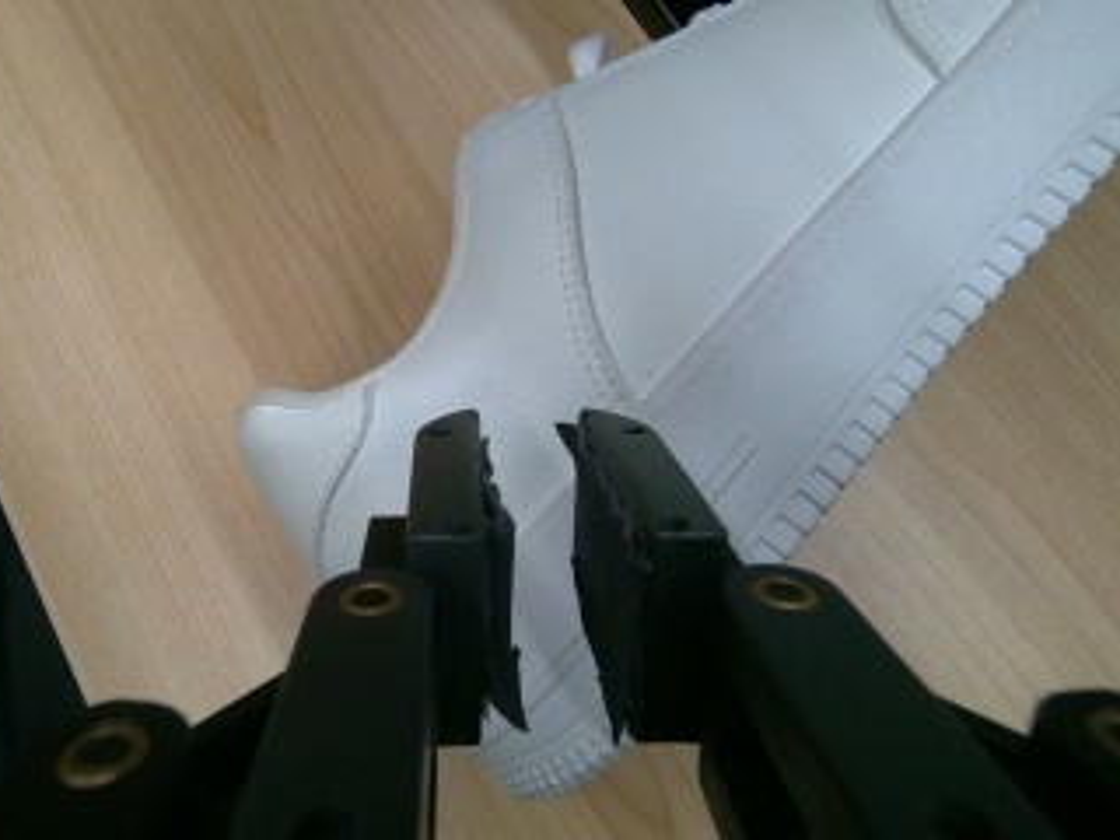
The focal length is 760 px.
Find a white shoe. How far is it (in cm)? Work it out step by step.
Pixel: (757, 211)
Opposite edges: (513, 110), (891, 422)
Size in pixels = √((891 - 513)² + (422 - 110)²) = 490 px
True size ≈ 9.5 cm
Distance = focal length × true size / size in pixels = 760 × 9.5 / 490 = 14.7 cm
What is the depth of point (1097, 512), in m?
0.207
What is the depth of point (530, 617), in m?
0.131
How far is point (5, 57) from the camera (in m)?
0.256
